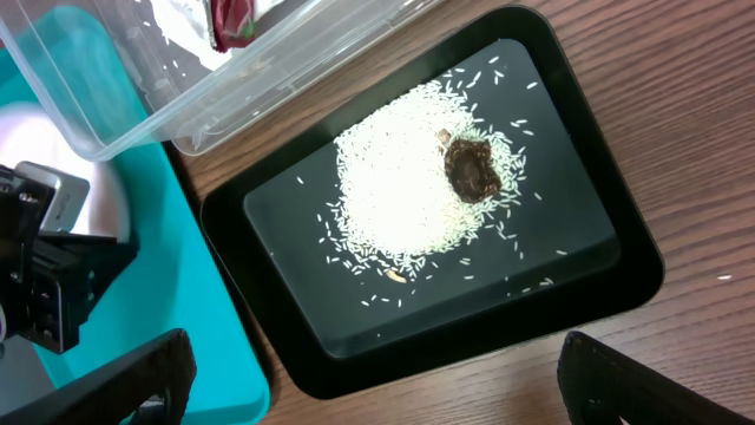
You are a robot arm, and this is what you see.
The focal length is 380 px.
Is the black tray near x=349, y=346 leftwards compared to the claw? yes
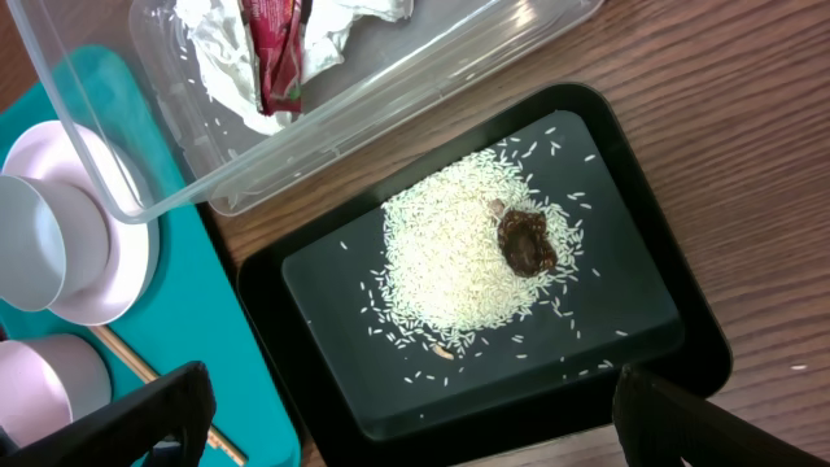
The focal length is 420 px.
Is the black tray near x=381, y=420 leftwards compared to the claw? yes
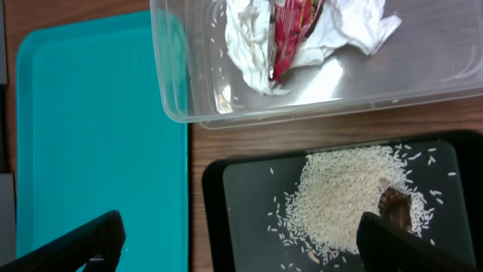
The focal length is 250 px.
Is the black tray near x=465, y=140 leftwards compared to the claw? no
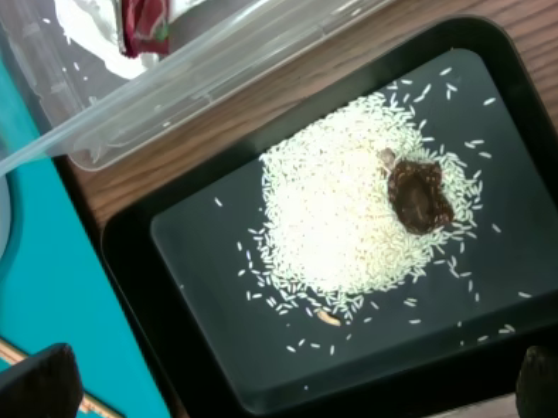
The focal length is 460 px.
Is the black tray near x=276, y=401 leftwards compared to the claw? yes
